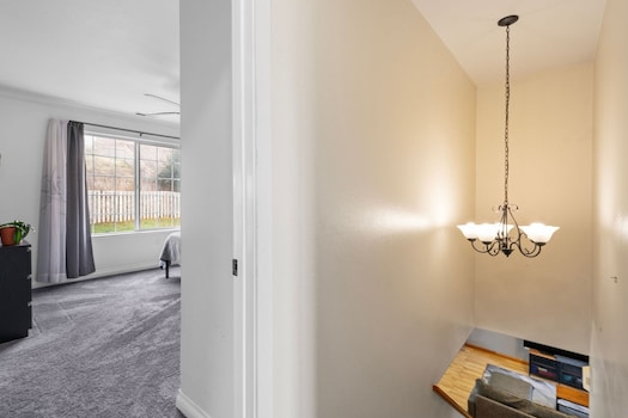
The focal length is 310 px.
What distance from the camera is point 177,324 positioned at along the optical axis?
293cm

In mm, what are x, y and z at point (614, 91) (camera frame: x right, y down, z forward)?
(1700, -674, 1845)

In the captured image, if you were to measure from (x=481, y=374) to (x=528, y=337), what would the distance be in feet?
2.27

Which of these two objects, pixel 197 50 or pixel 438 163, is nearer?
pixel 197 50

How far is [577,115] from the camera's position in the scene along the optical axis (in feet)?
10.4

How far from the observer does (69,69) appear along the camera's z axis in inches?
117

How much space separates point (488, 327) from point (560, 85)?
2.68 meters

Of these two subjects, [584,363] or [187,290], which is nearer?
[187,290]

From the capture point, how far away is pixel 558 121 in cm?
325

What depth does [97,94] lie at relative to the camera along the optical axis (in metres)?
3.71

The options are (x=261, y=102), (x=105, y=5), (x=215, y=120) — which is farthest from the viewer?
(x=105, y=5)

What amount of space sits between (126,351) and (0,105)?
3.46 meters

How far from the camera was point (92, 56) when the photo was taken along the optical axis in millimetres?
2733

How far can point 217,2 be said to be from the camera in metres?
1.42

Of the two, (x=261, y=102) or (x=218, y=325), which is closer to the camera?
(x=261, y=102)

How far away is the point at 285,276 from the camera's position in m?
1.10

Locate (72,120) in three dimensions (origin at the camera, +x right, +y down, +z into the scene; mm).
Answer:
(-3395, -1250, 4088)

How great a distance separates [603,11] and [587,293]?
2.49 meters

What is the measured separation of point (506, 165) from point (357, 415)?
3.10 metres

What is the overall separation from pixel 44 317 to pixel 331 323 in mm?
3370

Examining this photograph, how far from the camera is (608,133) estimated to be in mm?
2063

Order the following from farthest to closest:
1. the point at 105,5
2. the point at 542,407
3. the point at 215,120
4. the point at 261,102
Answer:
the point at 542,407, the point at 105,5, the point at 215,120, the point at 261,102

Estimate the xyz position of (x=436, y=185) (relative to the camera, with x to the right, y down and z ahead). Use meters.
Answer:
(0.94, -0.19, 2.47)
